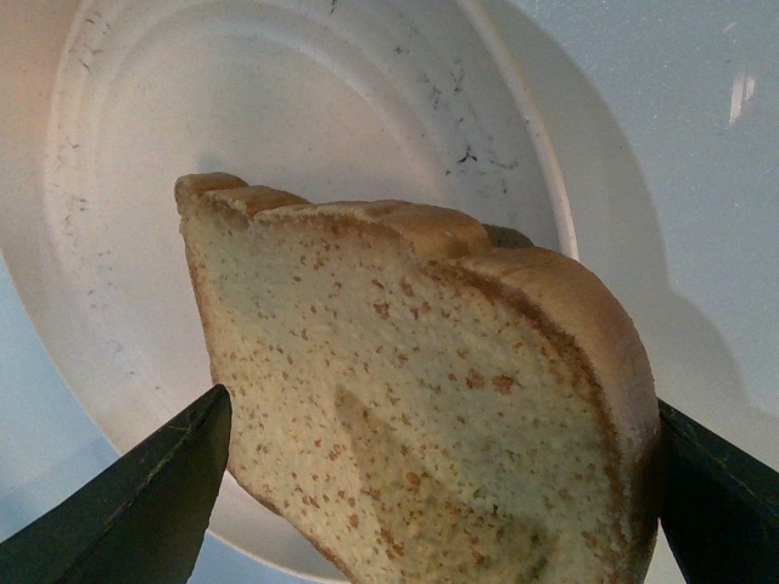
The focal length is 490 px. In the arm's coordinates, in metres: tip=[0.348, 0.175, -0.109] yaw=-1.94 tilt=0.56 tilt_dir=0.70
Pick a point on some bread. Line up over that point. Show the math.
Bread: at (414, 366)
Spot straight below the gripper: (429, 403)
Offset right in the picture ≈ -0.005 m
Offset up in the picture ≈ 0.007 m
Picture right, in the arm's axes = (cos(yaw), sin(yaw)) = (cos(-1.94), sin(-1.94)) = (-0.361, -0.933)
Picture up, in the arm's axes = (-sin(yaw), cos(yaw)) = (0.933, -0.361)
Move = offset right * picture right + offset up * picture up = -0.005 * (-0.361, -0.933) + 0.007 * (0.933, -0.361) = (0.008, 0.002) m
Target = tip + move = (0.348, 0.175) + (0.008, 0.002) = (0.356, 0.177) m
Length of the move = sqrt(0.008^2 + 0.002^2) = 0.008 m
Lined up already (within 0.02 m)? 0.008 < 0.02, so yes
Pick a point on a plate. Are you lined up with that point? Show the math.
Plate: at (306, 122)
Spot straight below the gripper: (429, 403)
Offset right in the picture ≈ -0.059 m
Offset up in the picture ≈ 0.061 m
Picture right, in the arm's axes = (cos(yaw), sin(yaw)) = (cos(-1.94), sin(-1.94)) = (-0.361, -0.933)
Picture up, in the arm's axes = (-sin(yaw), cos(yaw)) = (0.933, -0.361)
Move = offset right * picture right + offset up * picture up = -0.059 * (-0.361, -0.933) + 0.061 * (0.933, -0.361) = (0.078, 0.033) m
Target = tip + move = (0.348, 0.175) + (0.078, 0.033) = (0.426, 0.208) m
Length of the move = sqrt(0.078^2 + 0.033^2) = 0.085 m
Lined up (within 0.02 m)? 0.085 >= 0.02, so no
